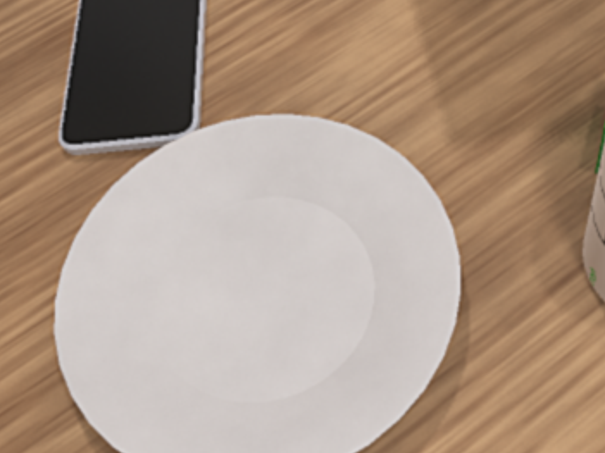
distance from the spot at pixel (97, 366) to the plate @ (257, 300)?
Approx. 3.1 in
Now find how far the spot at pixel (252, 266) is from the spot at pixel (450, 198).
Approx. 4.1 in
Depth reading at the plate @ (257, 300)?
Approx. 17.6 in
